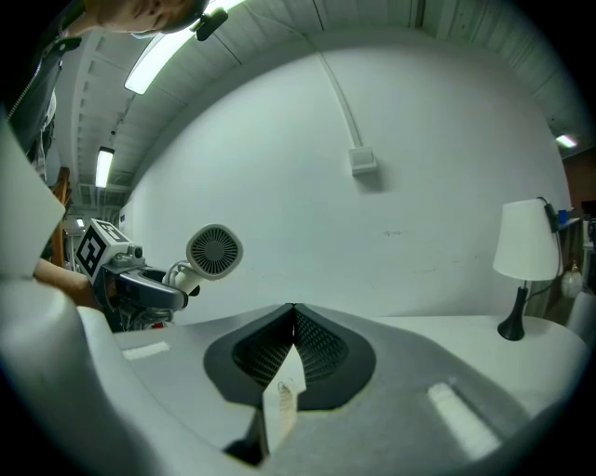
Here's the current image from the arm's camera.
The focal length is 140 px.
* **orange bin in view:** No
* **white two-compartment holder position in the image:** Not in frame
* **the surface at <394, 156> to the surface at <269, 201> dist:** 51.3 cm
